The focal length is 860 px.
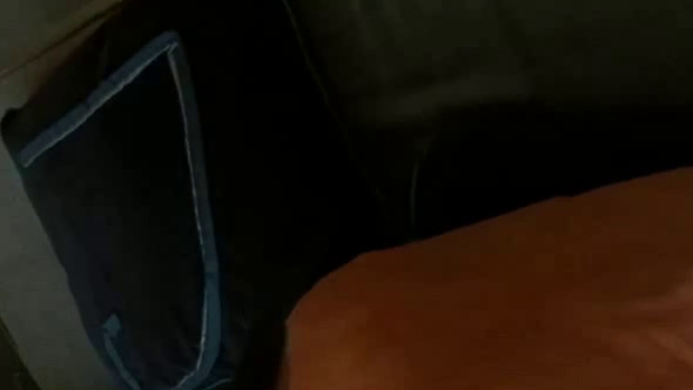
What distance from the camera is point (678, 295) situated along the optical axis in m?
0.470

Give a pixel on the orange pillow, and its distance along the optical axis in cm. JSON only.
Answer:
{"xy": [547, 358], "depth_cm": 47.2}

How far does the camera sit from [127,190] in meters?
0.839

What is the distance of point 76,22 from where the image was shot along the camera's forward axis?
3.445 feet

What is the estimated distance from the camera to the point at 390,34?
2.810 feet

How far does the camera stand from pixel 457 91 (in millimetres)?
837

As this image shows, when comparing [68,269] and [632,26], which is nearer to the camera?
[632,26]

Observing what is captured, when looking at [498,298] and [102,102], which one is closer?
[498,298]

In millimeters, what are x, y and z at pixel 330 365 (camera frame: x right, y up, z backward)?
(-11, -117, -580)

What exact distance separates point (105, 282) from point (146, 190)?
0.384 ft

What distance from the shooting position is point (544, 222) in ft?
1.817

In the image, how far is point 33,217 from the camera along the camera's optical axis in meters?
1.121

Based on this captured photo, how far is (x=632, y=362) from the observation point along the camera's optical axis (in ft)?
1.486

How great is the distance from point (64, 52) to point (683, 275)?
2.551 feet

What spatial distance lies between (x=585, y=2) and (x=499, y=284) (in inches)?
13.45

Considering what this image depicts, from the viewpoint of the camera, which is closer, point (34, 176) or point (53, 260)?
point (34, 176)

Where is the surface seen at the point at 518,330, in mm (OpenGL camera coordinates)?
(99, -79, -491)

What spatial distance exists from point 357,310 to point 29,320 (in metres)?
0.775
